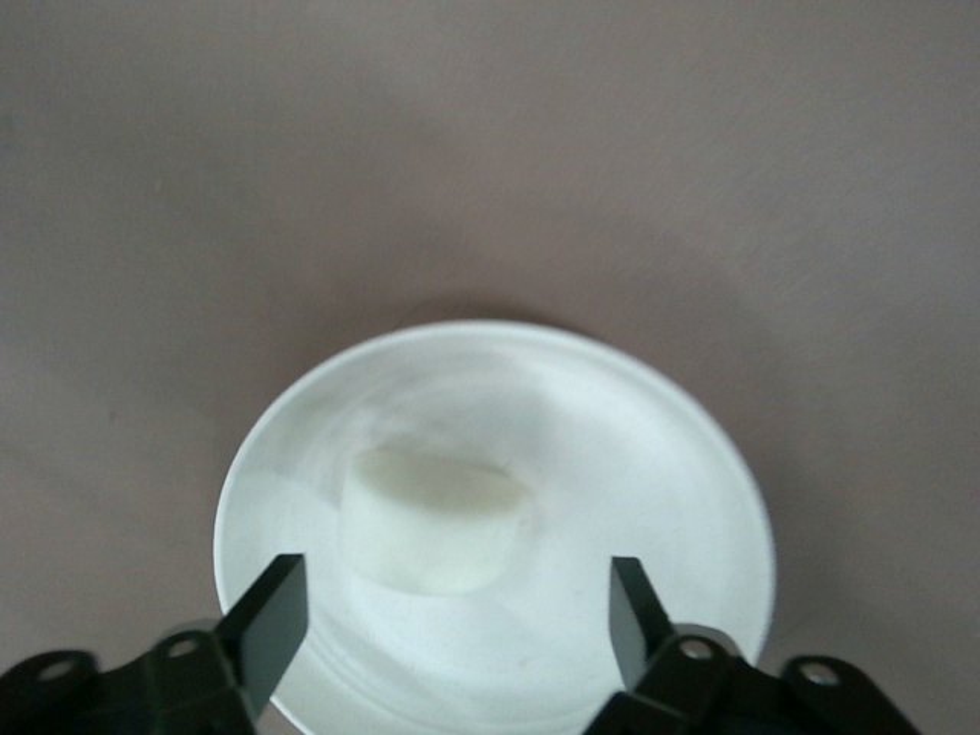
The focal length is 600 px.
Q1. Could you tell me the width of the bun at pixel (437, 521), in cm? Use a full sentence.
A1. To fit around the bun at pixel (437, 521), the fingers should spread 6.5 cm.

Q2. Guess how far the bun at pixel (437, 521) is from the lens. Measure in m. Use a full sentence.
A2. The range from the camera to the bun at pixel (437, 521) is 0.207 m.

